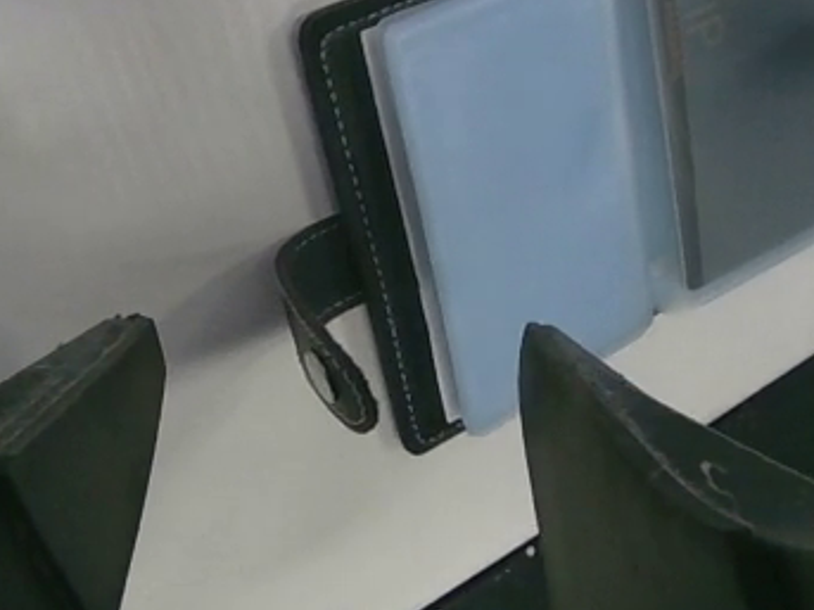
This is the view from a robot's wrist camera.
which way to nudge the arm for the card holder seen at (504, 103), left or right right
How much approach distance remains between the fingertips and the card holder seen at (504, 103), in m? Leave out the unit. 0.062
